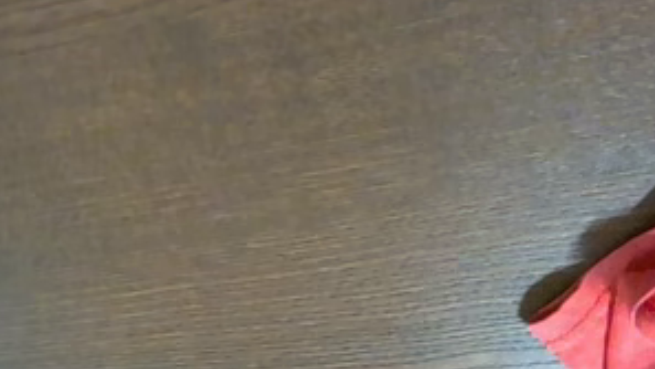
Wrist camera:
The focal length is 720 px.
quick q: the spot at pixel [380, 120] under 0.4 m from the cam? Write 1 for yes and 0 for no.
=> 1
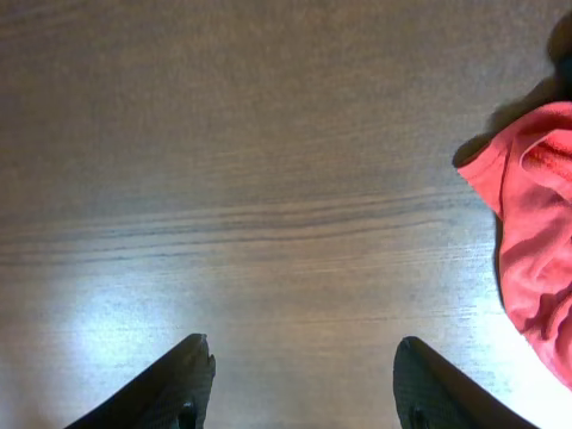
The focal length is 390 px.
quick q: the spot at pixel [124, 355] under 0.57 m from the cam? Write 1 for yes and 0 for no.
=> 1
